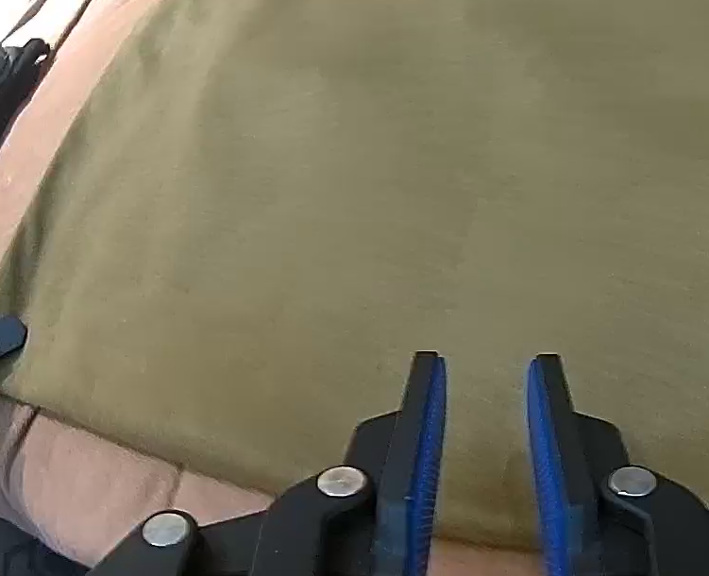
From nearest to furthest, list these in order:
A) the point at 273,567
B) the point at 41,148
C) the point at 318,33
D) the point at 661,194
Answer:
the point at 273,567 → the point at 661,194 → the point at 318,33 → the point at 41,148

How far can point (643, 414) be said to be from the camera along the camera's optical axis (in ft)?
0.516

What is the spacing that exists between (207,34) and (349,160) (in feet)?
0.636

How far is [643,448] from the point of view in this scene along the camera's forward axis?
0.153m

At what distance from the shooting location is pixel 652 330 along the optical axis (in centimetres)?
16.6

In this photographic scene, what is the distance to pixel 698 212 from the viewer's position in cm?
17.2

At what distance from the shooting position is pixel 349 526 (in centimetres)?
8.0

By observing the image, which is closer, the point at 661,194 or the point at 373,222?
the point at 661,194

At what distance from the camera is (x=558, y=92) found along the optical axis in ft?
0.731

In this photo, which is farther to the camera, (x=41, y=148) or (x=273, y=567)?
(x=41, y=148)

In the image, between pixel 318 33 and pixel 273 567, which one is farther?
pixel 318 33

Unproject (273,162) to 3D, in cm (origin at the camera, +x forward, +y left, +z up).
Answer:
(28.3, 4.0, 5.9)

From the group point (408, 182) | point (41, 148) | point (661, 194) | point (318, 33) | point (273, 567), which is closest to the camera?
point (273, 567)

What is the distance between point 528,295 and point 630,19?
137 mm

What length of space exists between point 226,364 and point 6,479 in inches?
7.51

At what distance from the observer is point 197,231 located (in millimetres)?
290

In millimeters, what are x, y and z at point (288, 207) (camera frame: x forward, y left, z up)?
(267, 30, 36)

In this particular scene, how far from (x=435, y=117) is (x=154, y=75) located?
0.244 meters

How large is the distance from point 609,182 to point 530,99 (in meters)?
0.055

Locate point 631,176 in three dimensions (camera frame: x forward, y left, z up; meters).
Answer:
(0.192, -0.097, 0.039)

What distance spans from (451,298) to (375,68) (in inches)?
5.16

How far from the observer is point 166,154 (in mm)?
334

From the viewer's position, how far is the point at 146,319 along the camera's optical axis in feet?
0.932
